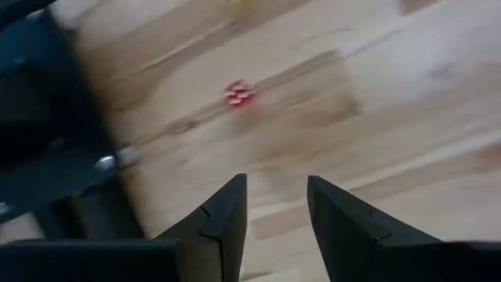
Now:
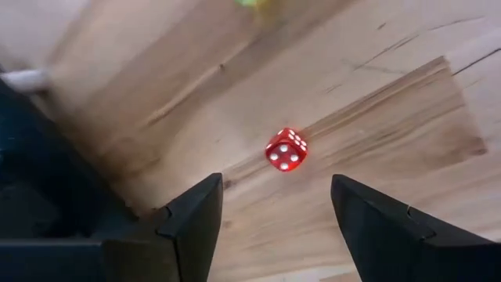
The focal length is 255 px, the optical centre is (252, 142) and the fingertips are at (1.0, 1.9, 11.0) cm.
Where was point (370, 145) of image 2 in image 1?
[294, 101]
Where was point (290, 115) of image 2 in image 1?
[246, 74]
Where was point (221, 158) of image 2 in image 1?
[191, 102]
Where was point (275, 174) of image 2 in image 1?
[230, 117]
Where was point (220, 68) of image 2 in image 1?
[206, 36]
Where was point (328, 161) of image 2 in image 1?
[267, 110]
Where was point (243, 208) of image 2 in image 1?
[199, 147]
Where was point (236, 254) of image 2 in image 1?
[185, 192]
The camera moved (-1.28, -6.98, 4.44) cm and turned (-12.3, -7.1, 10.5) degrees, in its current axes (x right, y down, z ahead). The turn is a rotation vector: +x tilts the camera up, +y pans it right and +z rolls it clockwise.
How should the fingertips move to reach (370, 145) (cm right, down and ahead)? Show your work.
In image 1: (294, 101)
Lens distortion: small
With the camera's turn undone = (294, 101) rotated by (12.3, 7.1, -10.5) degrees = (317, 29)
Parallax in y = 29 - 145 = -116 px
Pixels from centre = 29 - 142 = -113 px
Depth = (focal length * move down - pixels from centre * move ahead) / parallax = (255 * (-6.98) - (-113) * 4.44) / (-116) = (-1779.9 - (-501.72)) / (-116) = -1278.18 / (-116) = 11.0 cm
Right of the camera = (x - centre x) * depth / focal length = (370 - 252) * 11.0 / 255 = 5.1 cm
Down from the camera = (y - centre y) * depth / focal length = (145 - 142) * 11.0 / 255 = 0.1 cm
Offset = (right, down, depth) - fingertips = (5.1, 0.1, 11.0) - (1.0, 1.9, 11.0) = (4.1, -1.8, 0.0) cm
Between the fingers? maybe
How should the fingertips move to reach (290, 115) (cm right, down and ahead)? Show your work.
In image 1: (246, 74)
Lens distortion: small
With the camera's turn undone = (246, 74) rotated by (12.3, 7.1, -10.5) degrees = (260, 10)
Parallax in y = 10 - 115 = -105 px
Pixels from centre = 10 - 142 = -132 px
Depth = (focal length * move down - pixels from centre * move ahead) / parallax = (255 * (-6.98) - (-132) * 4.44) / (-105) = (-1779.9 - (-586.08)) / (-105) = -1193.82 / (-105) = 11.4 cm
Right of the camera = (x - centre x) * depth / focal length = (290 - 252) * 11.4 / 255 = 1.7 cm
Down from the camera = (y - centre y) * depth / focal length = (115 - 142) * 11.4 / 255 = -1.2 cm
Offset = (right, down, depth) - fingertips = (1.7, -1.2, 11.4) - (1.0, 1.9, 11.0) = (0.7, -3.1, 0.4) cm
Between the fingers? no
